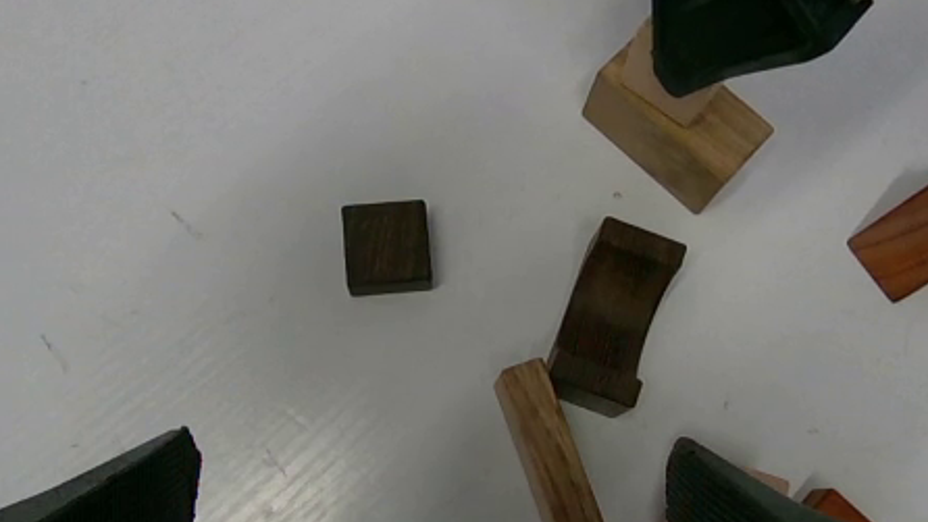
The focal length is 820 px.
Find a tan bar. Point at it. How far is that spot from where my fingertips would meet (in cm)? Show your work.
Where the fingertips would meet: at (426, 451), depth ≈ 14.9 cm
Tan bar: at (548, 450), depth ≈ 25.9 cm
Ahead = object depth - fingertip depth = 25.9 - 14.9 = 11.0 cm
Right of the fingertips ≈ 3.4 cm
Down from the fingertips ≈ 1.3 cm
Total distance = √(ahead² + right² + down²) = √(11.0² + 3.4² + 1.3²) = 11.6 cm
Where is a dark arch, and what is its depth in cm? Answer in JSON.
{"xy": [614, 312], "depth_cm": 28.6}
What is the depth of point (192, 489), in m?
0.15
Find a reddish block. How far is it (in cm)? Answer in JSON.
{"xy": [924, 233], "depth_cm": 29.3}
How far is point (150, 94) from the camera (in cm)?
30.7
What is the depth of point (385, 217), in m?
0.29
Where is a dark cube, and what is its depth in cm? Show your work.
Pixel: (388, 246)
Edge pixels: (384, 202), (390, 291)
Span in pixels = √((390 - 384)² + (291 - 202)²) = 89 px
Actual span ≈ 3.2 cm
Depth = focal length × actual span / span in pixels = 820 × 3.2 / 89 = 29.5 cm
